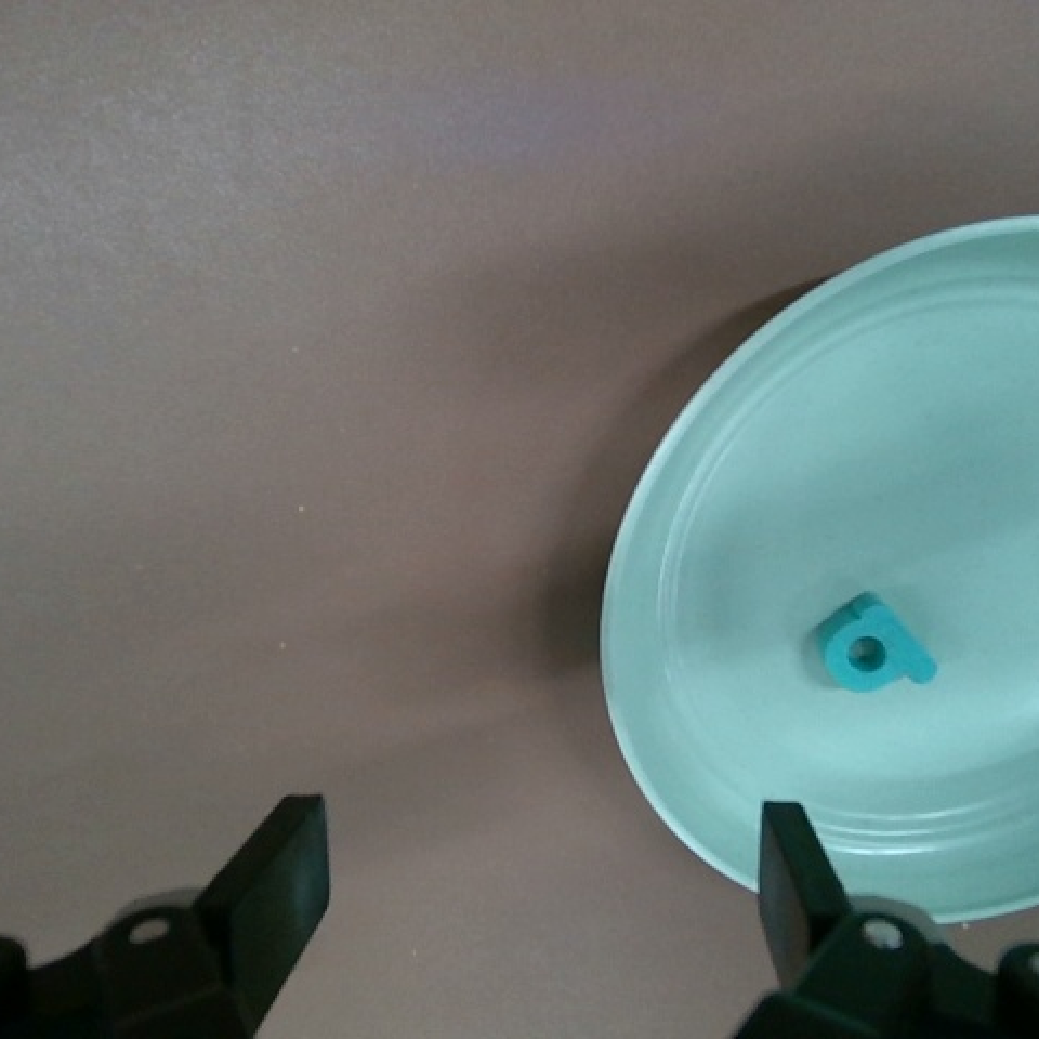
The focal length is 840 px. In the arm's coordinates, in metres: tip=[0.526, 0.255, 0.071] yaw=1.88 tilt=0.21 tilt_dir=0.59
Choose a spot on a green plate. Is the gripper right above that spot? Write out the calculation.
Green plate: at (685, 542)
Spot straight below the gripper: (547, 650)
Offset right in the image ~ 0.037 m
Offset up in the image ~ 0.036 m
Image right, in the arm's axes = (cos(yaw), sin(yaw)) = (cos(1.88), sin(1.88)) = (-0.304, 0.953)
Image up, in the arm's axes = (-sin(yaw), cos(yaw)) = (-0.953, -0.304)
Move = offset right * image right + offset up * image up = 0.037 * (-0.304, 0.953) + 0.036 * (-0.953, -0.304) = (-0.046, 0.024) m
New position = tip + move = (0.526, 0.255) + (-0.046, 0.024) = (0.480, 0.279) m
Length of the move = sqrt((-0.046)**2 + 0.024**2) = 0.052 m
Lined up (within 0.02 m)? 0.052 >= 0.02, so no
